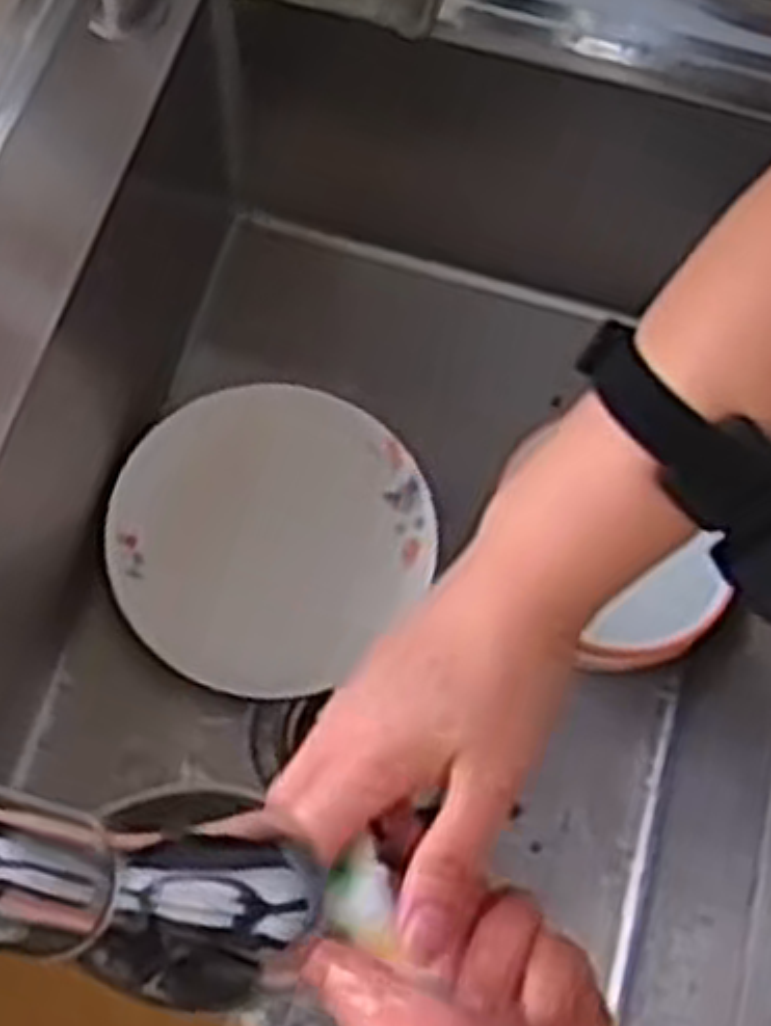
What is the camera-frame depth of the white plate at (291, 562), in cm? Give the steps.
Edge pixels: (103, 541), (439, 541)
Actual span across the view ≈ 18.4 cm
Span in the image = 439 − 103 = 336 px
Focal length ≈ 1570 px
Depth = focal length × actual span ÷ span in the image = 1570 × 18.4 ÷ 336 = 86.0 cm
